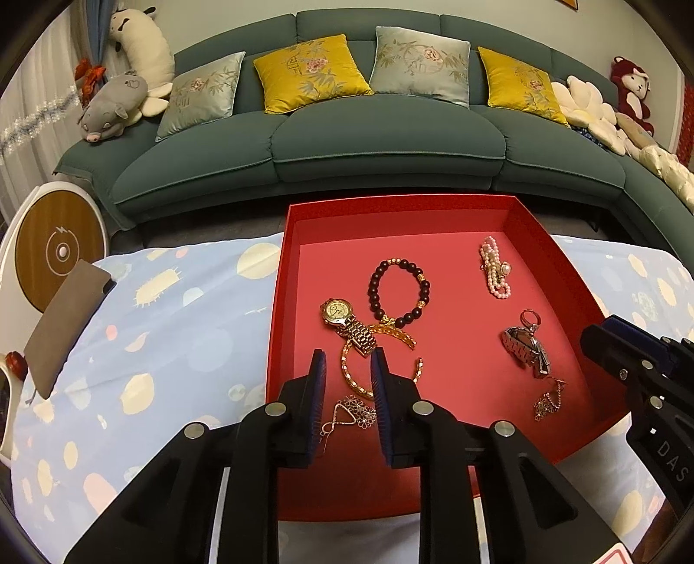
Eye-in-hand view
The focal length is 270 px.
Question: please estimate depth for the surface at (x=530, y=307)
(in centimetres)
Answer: 20.4 centimetres.

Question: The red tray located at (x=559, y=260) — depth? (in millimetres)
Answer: 184 millimetres.

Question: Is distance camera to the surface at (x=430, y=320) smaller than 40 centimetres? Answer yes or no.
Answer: Yes.

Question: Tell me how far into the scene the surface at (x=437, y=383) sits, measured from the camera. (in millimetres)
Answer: 172 millimetres.

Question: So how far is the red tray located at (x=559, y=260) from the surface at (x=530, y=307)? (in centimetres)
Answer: 5.2 centimetres.

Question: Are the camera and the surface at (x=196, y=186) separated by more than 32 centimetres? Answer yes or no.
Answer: Yes.

